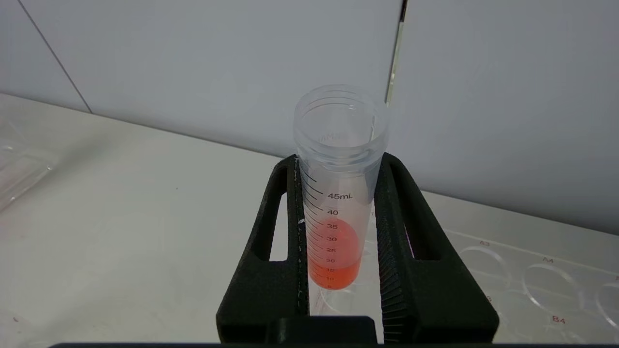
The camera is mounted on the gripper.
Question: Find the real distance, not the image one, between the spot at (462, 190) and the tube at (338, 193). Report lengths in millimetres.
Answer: 247 mm

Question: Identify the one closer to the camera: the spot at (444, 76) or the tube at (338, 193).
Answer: the tube at (338, 193)

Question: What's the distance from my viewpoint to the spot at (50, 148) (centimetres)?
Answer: 37.9 cm

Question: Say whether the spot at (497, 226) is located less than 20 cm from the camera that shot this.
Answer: no

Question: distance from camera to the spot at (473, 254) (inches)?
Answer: 10.4 in

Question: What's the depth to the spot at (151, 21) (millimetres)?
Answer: 299 mm

